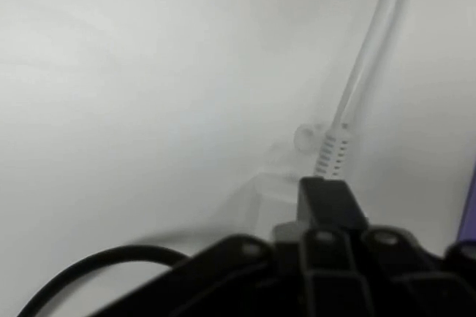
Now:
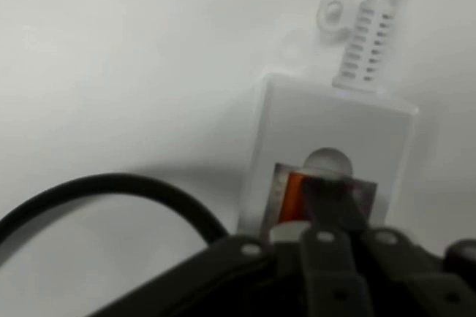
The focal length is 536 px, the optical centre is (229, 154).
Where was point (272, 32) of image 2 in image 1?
[260, 144]
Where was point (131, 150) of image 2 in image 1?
[153, 230]
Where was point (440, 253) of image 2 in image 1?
on the gripper
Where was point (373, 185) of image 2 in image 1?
hidden
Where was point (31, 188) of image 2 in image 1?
[75, 259]
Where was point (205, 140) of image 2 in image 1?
[210, 223]
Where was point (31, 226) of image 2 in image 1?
[75, 289]
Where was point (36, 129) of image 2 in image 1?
[81, 215]
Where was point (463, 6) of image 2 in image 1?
[403, 125]
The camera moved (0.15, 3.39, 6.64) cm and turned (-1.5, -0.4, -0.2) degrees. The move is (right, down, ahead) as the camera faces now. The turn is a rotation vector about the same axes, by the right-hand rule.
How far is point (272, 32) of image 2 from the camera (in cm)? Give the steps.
Same point in image 1: (260, 144)
Lens distortion: small
Without the rotation = (260, 144) rotated by (1.5, 0.4, 0.2) degrees = (264, 130)
Shift in y = 130 − 32 = 98 px
Pixels from centre = 130 − 154 = -24 px
Depth = (focal length × move down − pixels from centre × move ahead) ÷ shift = (536 × 3.39 − (-24) × 6.64) ÷ 98 = (1817.04 − (-159.36)) ÷ 98 = 1976.4 ÷ 98 = 20.2 cm
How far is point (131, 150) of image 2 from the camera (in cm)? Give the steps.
Same point in image 1: (153, 230)
Lens distortion: small
Without the rotation = (153, 230) rotated by (1.5, 0.4, 0.2) degrees = (157, 215)
Shift in y = 215 − 150 = 65 px
Pixels from centre = 215 − 154 = 61 px
Depth = (focal length × move down − pixels from centre × move ahead) ÷ shift = (536 × 3.39 − 61 × 6.64) ÷ 65 = (1817.04 − 405.04) ÷ 65 = 1412 ÷ 65 = 21.7 cm
